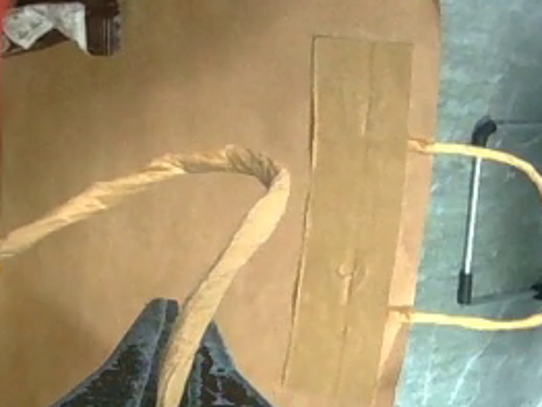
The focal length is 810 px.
In this picture, how far from the camera is the spot at pixel <491, 302>? (in mm) Answer: 714 millimetres
From where the camera sits, does the spot at pixel <127, 389> lie nearer than the spot at pixel <114, 25>? (yes/no) Answer: yes
How long would a straight line from the spot at pixel <491, 302> to the spot at pixel <121, 352> be? (in mm) Answer: 636 millimetres
